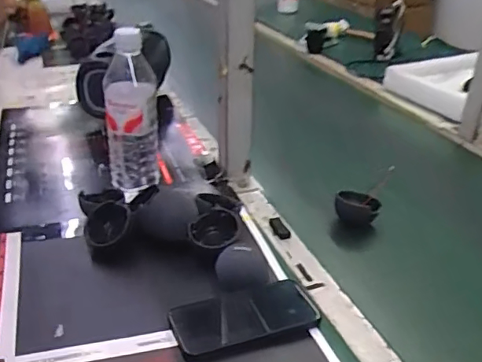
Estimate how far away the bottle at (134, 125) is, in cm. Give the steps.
Edge pixels: (125, 26), (130, 201)
Physical span across the line of sight ≈ 23.2 cm
Span in pixels = √((130 − 125)² + (201 − 26)²) = 175 px
Focal length ≈ 530 px
Distance = focal length × physical span ÷ span in pixels = 530 × 23.2 ÷ 175 = 70.3 cm
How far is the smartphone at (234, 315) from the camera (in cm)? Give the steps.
Edge pixels: (174, 337), (312, 301)
Physical span across the line of sight ≈ 14.7 cm
Span in pixels = √((312 − 174)² + (337 − 301)²) = 143 px
Distance = focal length × physical span ÷ span in pixels = 530 × 14.7 ÷ 143 = 54.5 cm
